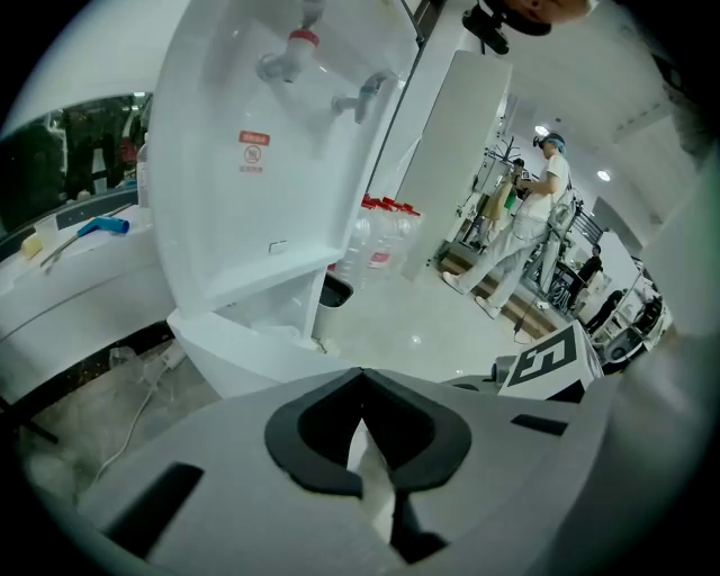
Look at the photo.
I want to know how far pixel <447, 242> is from the dispenser near <249, 169>. Give it in mm. Roughly is fine. Just the number.
Answer:
2253
distance from camera to the dispenser near <249, 169>, in mm? Roughly is fine. Just the number.
Answer:
139
please estimate depth for pixel <447, 242>
Give it in mm. Roughly is fine. Just the number.
Answer:
1980
camera to pixel <270, 245> distance pls
Give it in mm. Roughly is fine. Just the number.
Answer:
223
